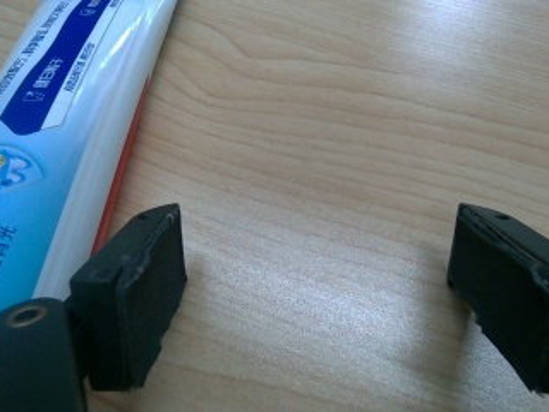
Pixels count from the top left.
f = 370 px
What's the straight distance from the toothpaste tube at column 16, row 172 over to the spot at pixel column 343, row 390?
93 mm
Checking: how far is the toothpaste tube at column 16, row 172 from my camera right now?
86 mm
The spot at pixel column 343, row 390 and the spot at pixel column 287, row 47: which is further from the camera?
The spot at pixel column 287, row 47
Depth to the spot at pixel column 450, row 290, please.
103 mm
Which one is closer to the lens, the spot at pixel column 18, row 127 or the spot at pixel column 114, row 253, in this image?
The spot at pixel column 114, row 253
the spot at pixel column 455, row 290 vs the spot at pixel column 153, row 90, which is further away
The spot at pixel column 153, row 90
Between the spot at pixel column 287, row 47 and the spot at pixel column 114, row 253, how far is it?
118 mm
